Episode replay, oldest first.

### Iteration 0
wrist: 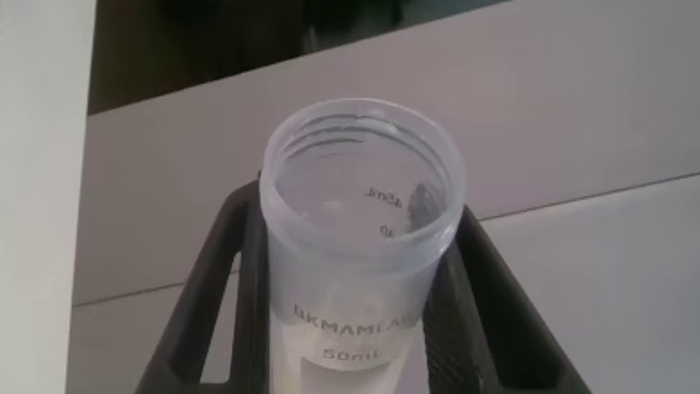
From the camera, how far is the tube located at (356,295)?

10.2 centimeters.


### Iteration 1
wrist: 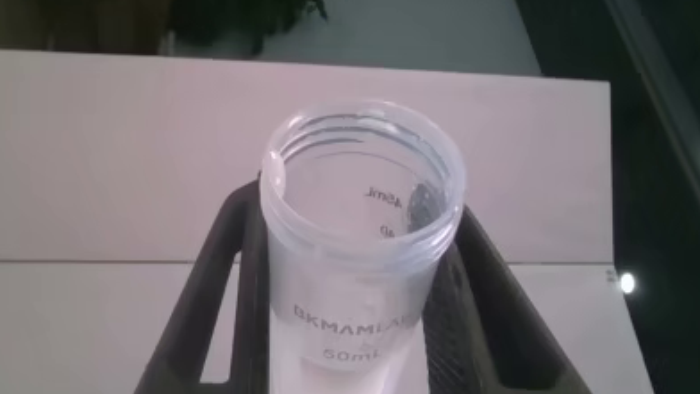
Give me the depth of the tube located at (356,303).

10.5 centimeters.

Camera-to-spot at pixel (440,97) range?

129.1 centimeters.

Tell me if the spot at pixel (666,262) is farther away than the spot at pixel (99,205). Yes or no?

Yes.

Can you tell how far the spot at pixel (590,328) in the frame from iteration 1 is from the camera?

127.7 centimeters.

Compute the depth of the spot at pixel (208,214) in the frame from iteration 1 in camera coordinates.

108.7 centimeters.

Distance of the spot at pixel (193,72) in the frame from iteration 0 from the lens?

340.1 centimeters.

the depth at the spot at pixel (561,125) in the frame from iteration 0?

114.8 centimeters.

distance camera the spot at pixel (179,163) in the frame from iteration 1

109.1 centimeters.

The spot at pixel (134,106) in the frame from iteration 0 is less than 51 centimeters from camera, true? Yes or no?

No.

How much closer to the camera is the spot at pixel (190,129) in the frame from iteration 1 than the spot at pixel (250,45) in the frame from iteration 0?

222.1 centimeters.

